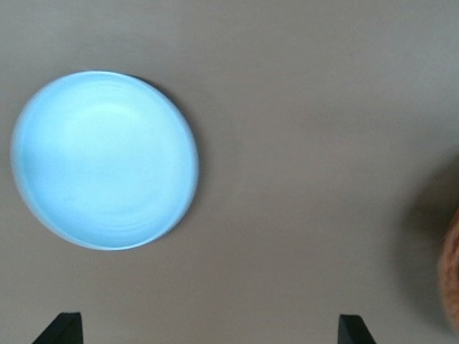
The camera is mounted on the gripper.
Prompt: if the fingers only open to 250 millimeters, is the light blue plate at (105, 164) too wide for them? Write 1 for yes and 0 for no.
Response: 0

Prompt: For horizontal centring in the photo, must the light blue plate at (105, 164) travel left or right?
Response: right

